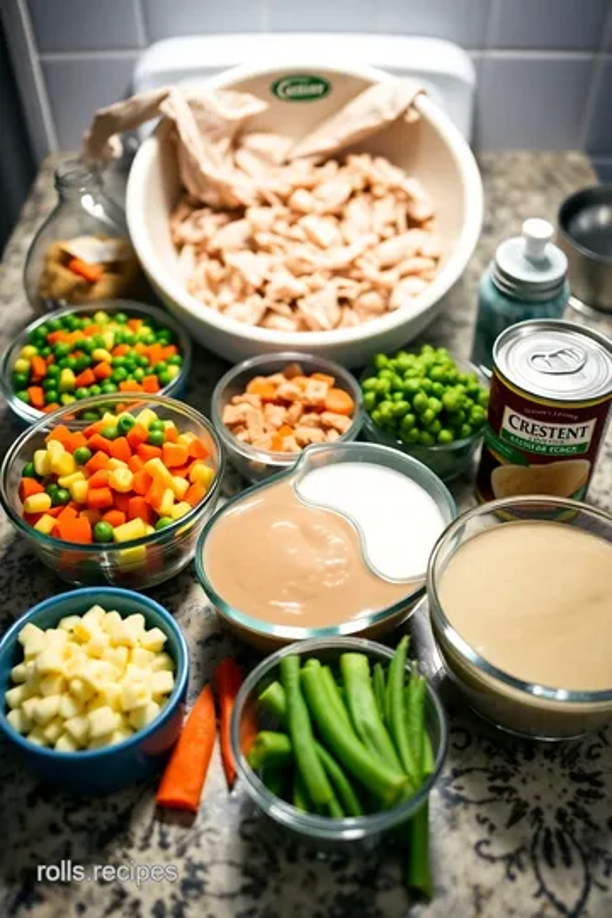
**Question:** For the white ceramic bowl at (294, 119) and the small glass bowl at (352, 626), how much farther from the camera is the first?
**Answer:** around 25.8 cm

**Question:** Say which is more distant from the camera: the glass jar at (80, 245) or the green bean at (303, 735).
**Answer:** the glass jar

**Question:** What's the straight distance from the glass jar at (80, 245) over to the green bean at (303, 735)?
**Answer:** around 40.2 cm

**Question:** Where along the depth axis is the point at (58, 87), counting from the camera?
**Answer:** around 108.7 cm

**Question:** How far is the bowl of green bean at (344, 747) from me, looking through this camera?
**Answer:** around 70.9 cm

**Question:** Compared to the point at (582, 685), how much farther from the lens is the point at (38, 255)?
**Answer:** around 23.5 cm

**Question:** How far into the scene is the point at (238, 419), counting from the camera?
**Answer:** around 87.5 cm

**Question:** Distance between the small glass bowl at (352, 626) and the white ceramic bowl at (294, 119) please
**Answer:** around 42.2 cm

